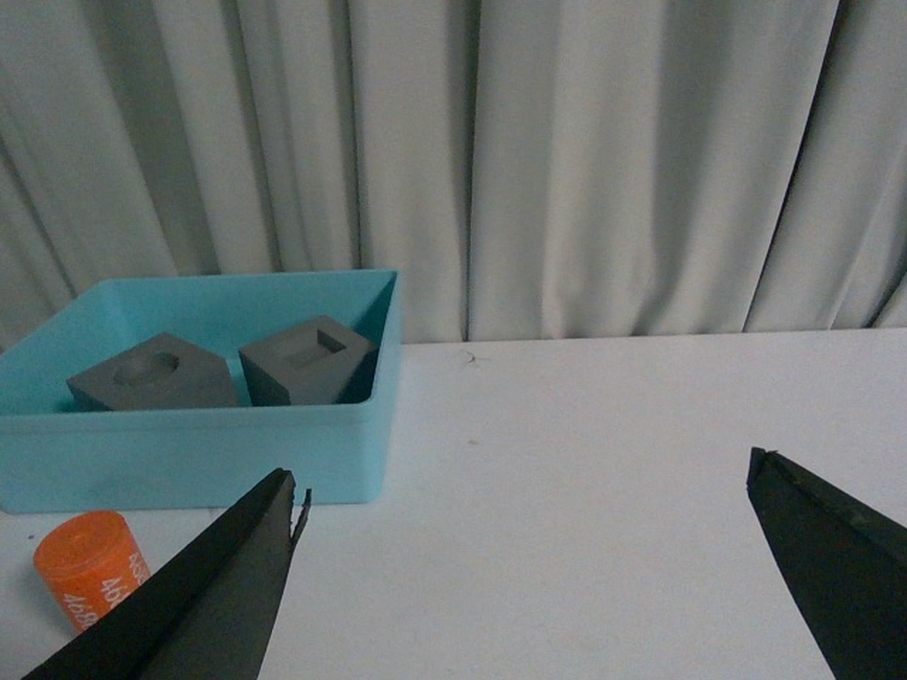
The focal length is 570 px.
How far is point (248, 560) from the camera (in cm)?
8.1
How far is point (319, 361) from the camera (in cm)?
46.5
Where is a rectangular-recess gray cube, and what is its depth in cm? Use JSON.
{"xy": [306, 364], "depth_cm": 47.2}
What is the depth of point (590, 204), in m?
0.562
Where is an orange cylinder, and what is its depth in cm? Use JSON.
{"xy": [89, 560], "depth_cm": 30.6}
